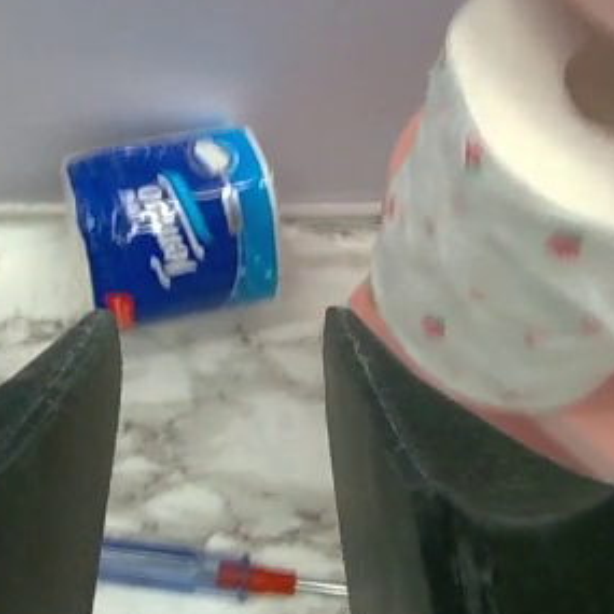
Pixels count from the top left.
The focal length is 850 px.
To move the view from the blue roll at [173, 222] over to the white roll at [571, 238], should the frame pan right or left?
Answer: right
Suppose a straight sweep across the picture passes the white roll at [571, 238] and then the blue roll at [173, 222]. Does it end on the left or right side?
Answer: left
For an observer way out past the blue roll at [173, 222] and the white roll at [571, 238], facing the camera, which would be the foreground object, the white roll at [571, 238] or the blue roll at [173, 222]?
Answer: the blue roll
